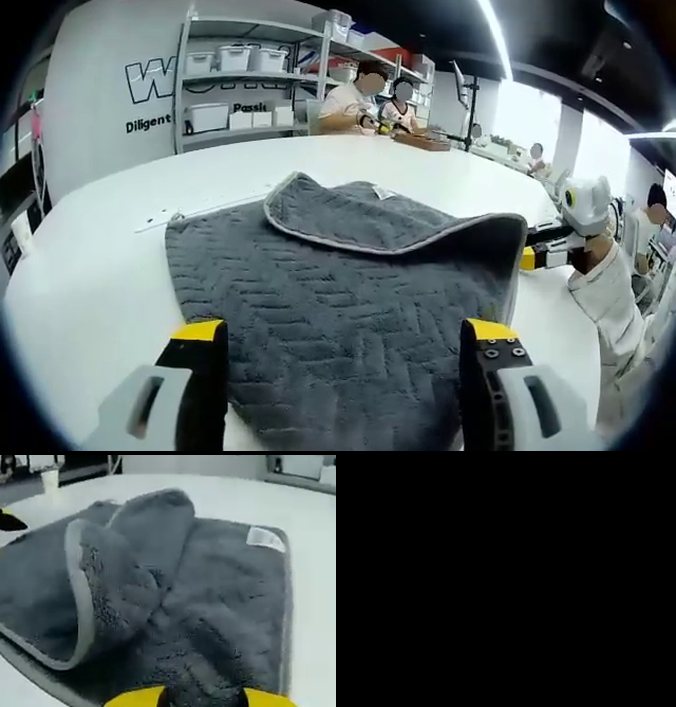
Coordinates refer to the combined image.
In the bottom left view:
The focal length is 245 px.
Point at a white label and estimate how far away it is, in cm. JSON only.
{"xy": [266, 536], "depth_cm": 30.3}
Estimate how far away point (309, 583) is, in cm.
22.7
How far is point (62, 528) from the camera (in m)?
0.343
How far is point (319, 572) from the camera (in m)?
0.248
